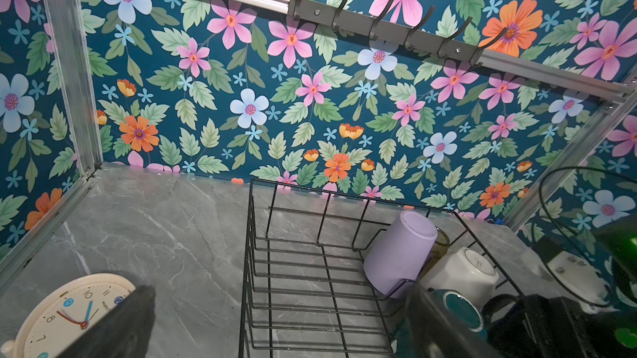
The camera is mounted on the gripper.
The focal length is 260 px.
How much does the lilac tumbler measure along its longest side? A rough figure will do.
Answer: Roughly 146mm
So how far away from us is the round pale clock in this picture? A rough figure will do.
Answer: Roughly 330mm
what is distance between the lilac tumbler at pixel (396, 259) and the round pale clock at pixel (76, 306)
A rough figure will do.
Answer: Roughly 464mm
